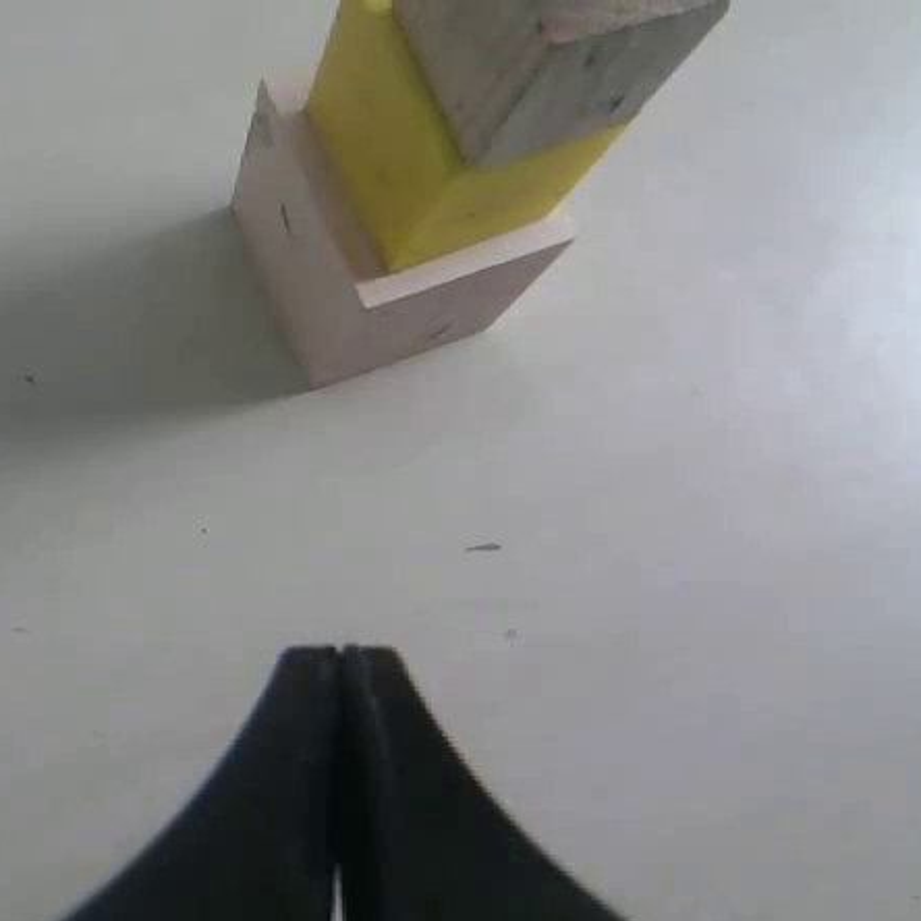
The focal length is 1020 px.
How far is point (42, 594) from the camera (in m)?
0.34
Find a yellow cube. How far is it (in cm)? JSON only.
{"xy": [428, 206], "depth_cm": 27.7}
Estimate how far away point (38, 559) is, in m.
0.34
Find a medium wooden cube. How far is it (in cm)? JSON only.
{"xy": [529, 77], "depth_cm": 22.4}
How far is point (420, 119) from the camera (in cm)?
26.3
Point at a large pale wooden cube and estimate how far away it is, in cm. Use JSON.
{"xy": [353, 320], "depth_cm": 32.4}
